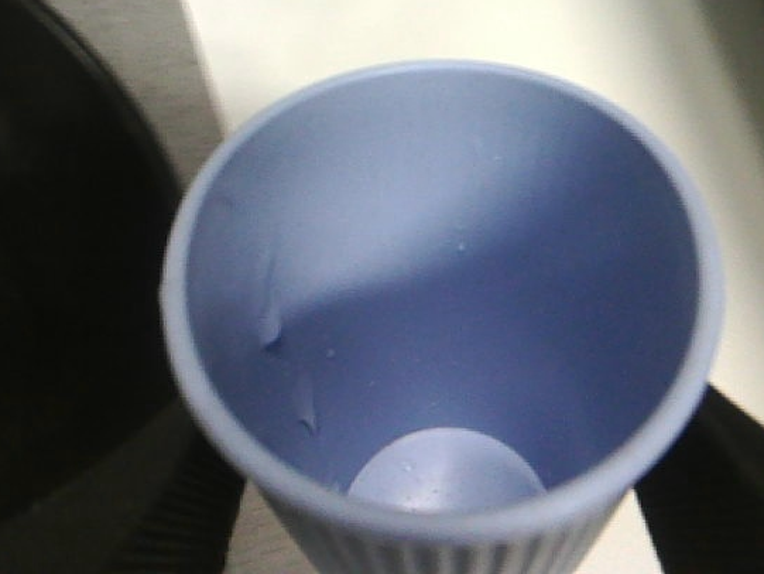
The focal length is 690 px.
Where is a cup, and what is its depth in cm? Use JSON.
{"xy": [448, 318], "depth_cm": 17.8}
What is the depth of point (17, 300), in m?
0.238
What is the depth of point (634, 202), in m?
0.129
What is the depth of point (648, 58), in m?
0.320
